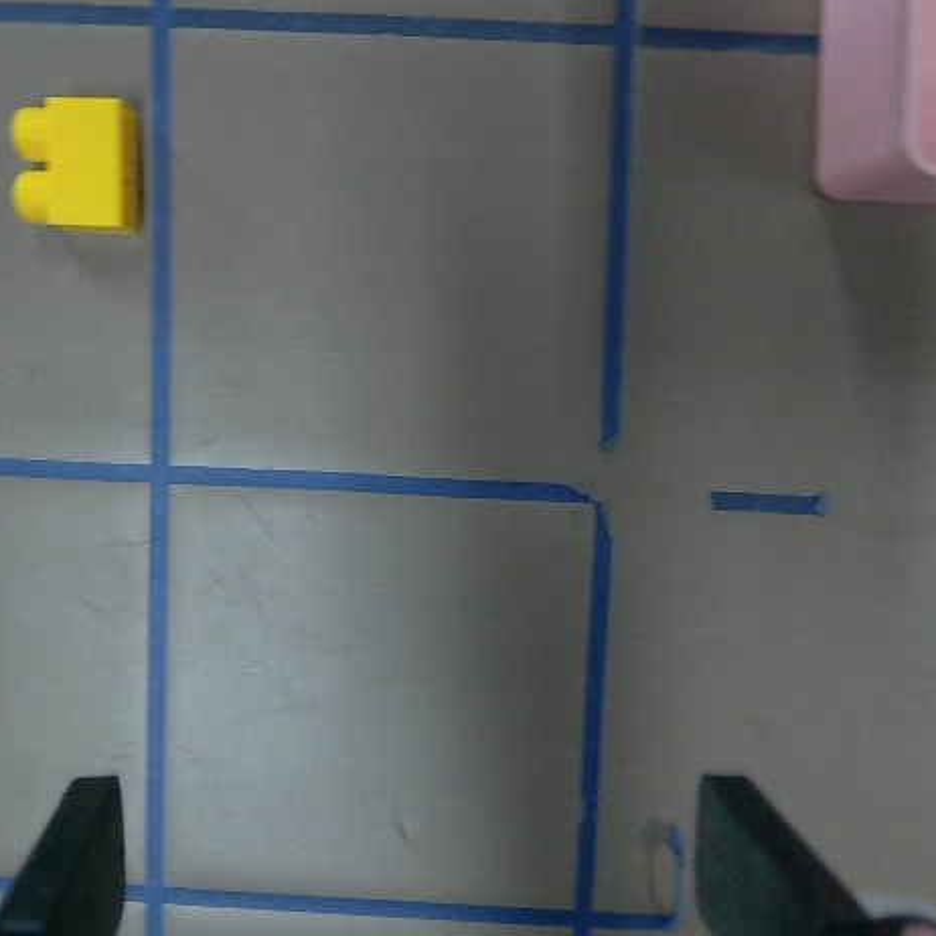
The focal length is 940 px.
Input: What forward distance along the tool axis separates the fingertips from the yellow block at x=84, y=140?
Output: around 327 mm
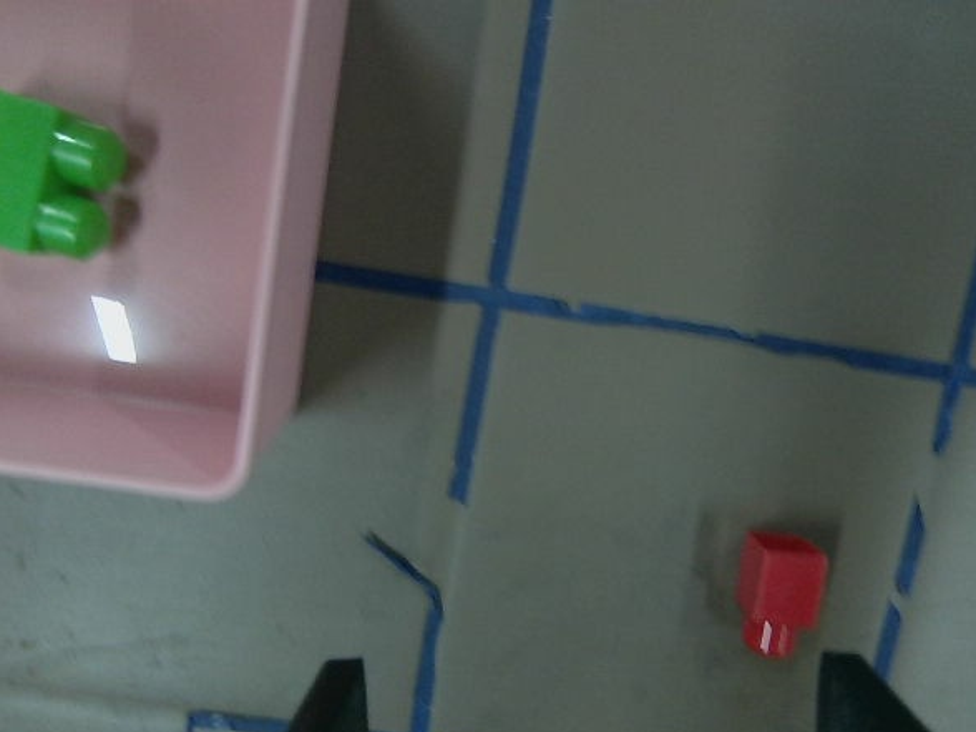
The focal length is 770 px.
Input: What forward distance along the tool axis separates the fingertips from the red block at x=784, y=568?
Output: around 203 mm
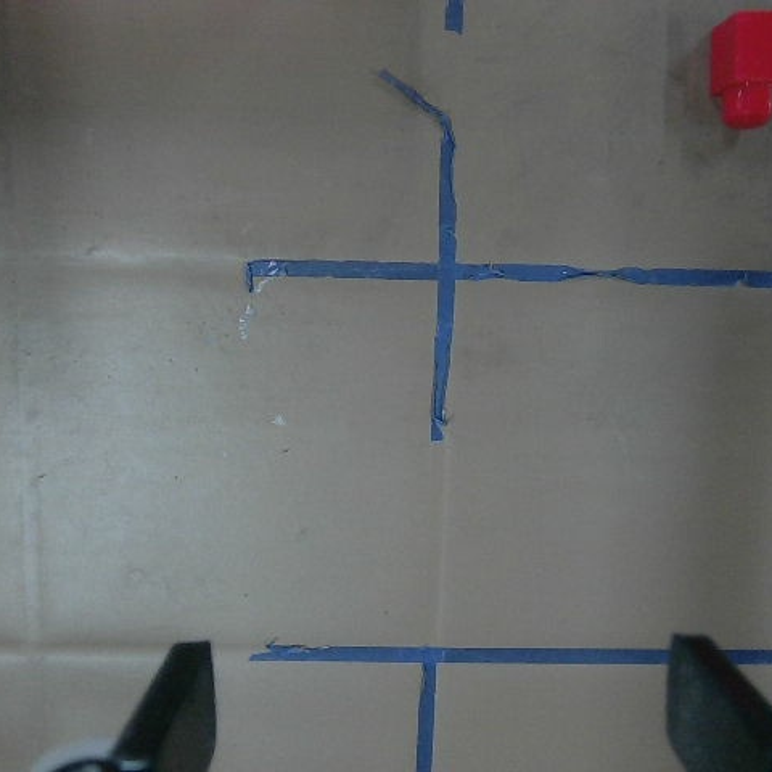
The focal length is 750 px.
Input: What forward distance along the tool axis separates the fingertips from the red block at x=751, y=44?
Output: around 265 mm
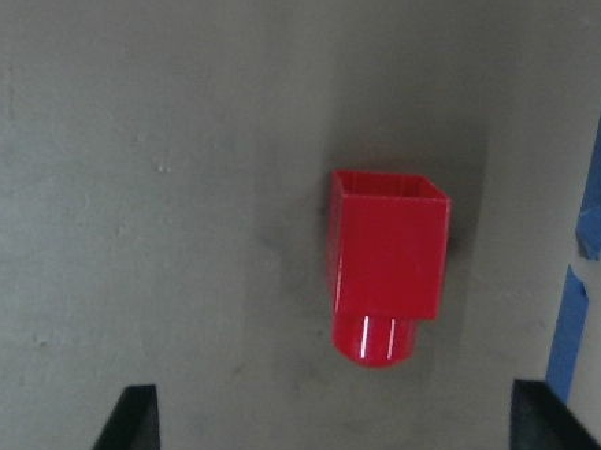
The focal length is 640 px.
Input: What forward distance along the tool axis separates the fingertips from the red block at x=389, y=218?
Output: around 23 mm
